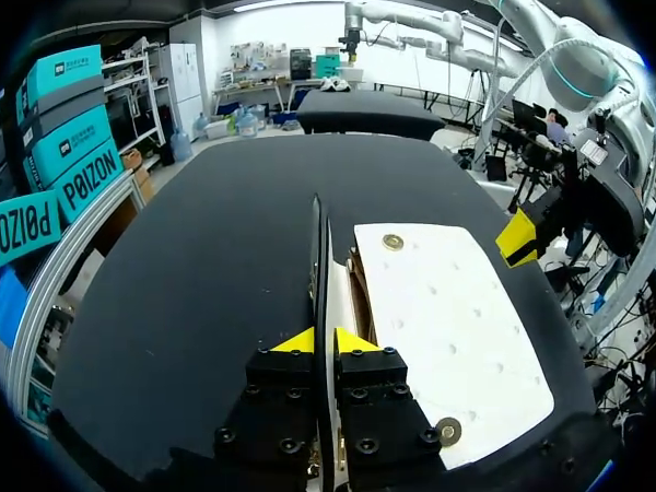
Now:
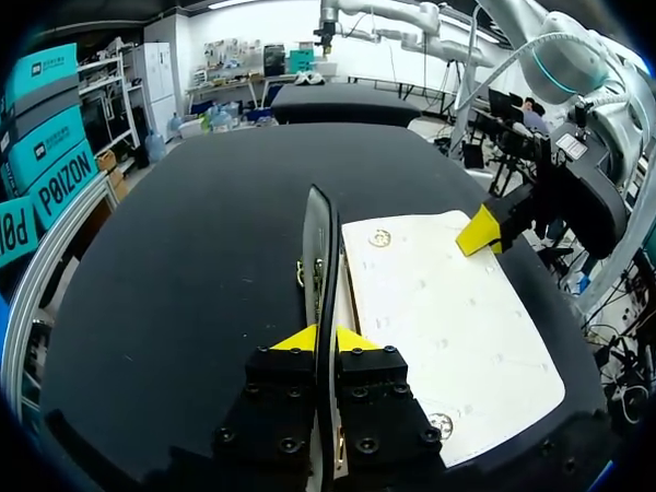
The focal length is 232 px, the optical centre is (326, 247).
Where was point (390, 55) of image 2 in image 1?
[415, 62]
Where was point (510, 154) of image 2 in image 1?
[533, 167]
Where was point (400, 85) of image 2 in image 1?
[426, 93]
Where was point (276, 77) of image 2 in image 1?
[302, 81]
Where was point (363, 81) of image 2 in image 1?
[389, 88]
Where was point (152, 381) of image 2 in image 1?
[168, 371]
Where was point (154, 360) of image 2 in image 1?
[172, 353]
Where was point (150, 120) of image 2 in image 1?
[176, 119]
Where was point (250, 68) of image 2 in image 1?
[277, 71]
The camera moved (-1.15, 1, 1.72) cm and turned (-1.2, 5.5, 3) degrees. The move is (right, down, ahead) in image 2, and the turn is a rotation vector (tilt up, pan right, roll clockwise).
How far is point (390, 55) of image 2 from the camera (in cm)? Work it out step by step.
Same point in image 1: (415, 62)
Lens distortion: too large to triangulate
Depth by eye ~ 328.9 cm
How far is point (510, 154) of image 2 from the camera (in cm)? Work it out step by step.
Same point in image 1: (533, 167)
Lens distortion: too large to triangulate
Depth by eye ~ 173.9 cm
